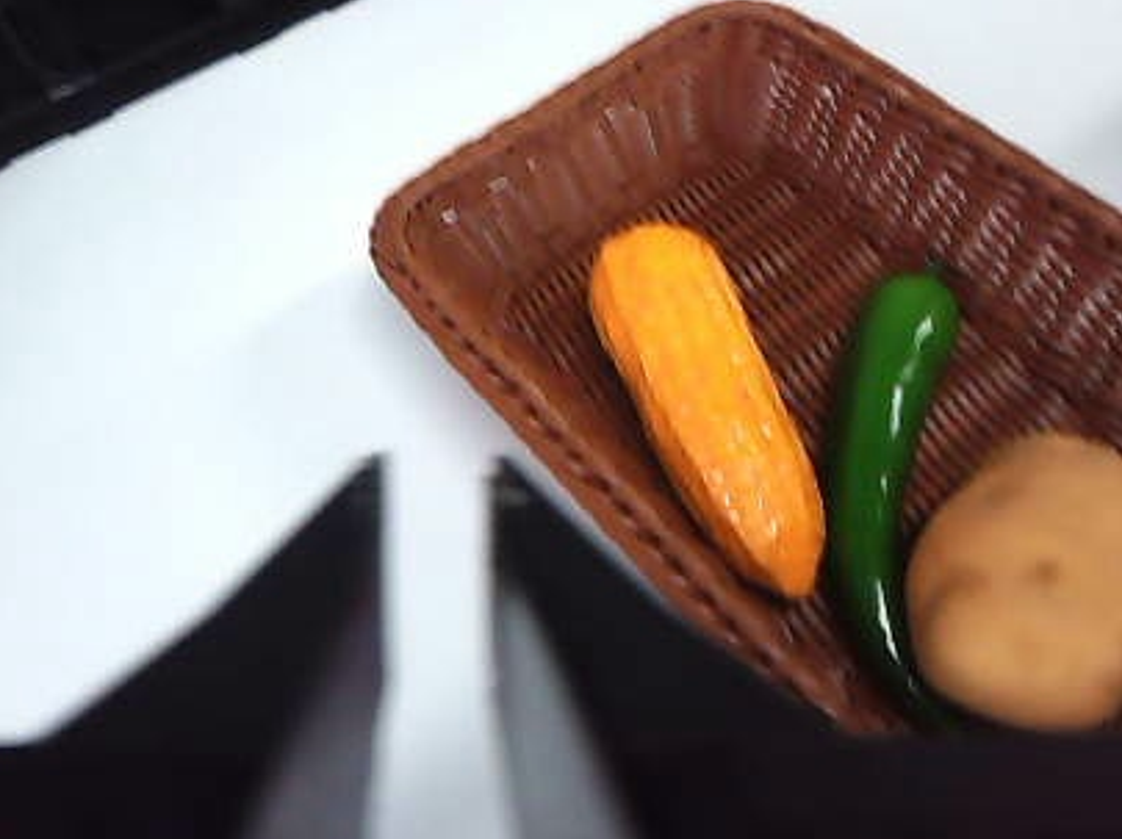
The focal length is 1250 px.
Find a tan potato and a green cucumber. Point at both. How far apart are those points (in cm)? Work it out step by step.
Tan potato: at (1048, 577), depth ≈ 31.1 cm
Green cucumber: at (882, 455), depth ≈ 38.3 cm
Offset across the image ≈ 2.3 cm
Depth offset = 38.3 − 31.1 = 7.2 cm
Straight-line distance = √(offset across the image² + depth offset²) = √(2.3² + 7.2²) = 7.6 cm
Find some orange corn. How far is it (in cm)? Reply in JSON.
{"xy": [716, 405], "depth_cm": 37.7}
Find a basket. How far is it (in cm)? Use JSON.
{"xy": [749, 103], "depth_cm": 50.1}
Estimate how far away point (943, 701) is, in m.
0.34
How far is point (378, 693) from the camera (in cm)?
11.7
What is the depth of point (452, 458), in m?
0.46
